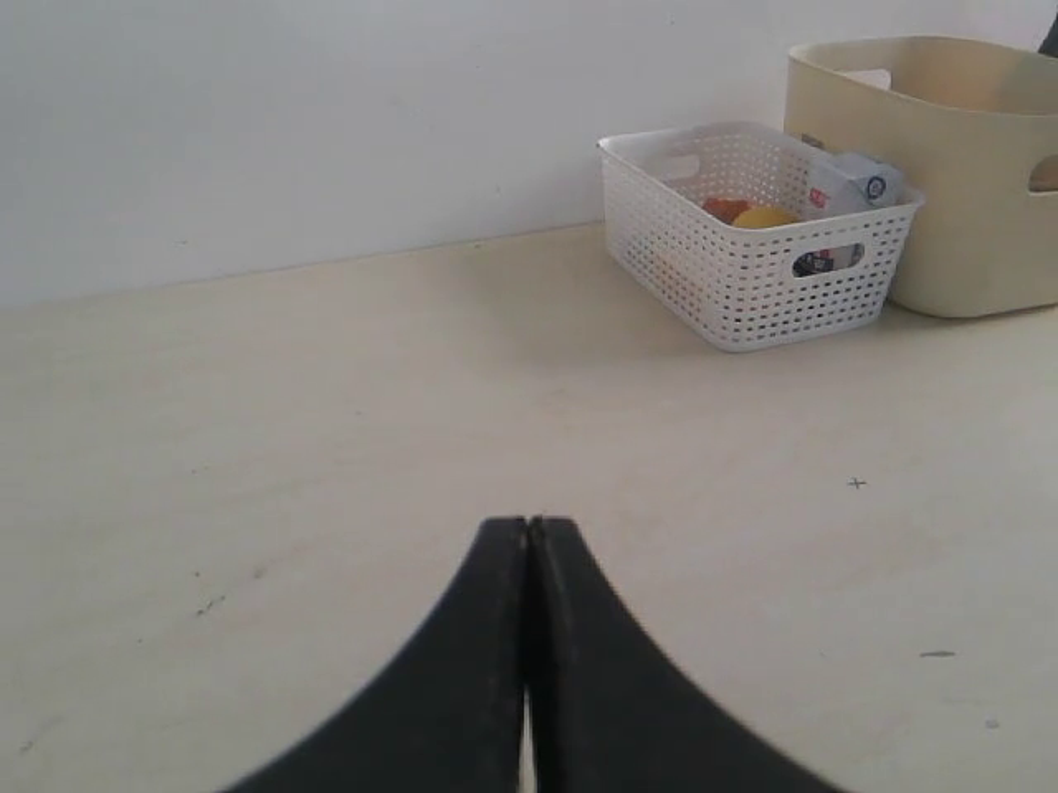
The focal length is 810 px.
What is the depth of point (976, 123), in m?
0.495
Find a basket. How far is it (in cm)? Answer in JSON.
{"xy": [724, 280], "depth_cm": 52.0}
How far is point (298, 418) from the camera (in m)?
0.488
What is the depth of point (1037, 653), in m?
0.334
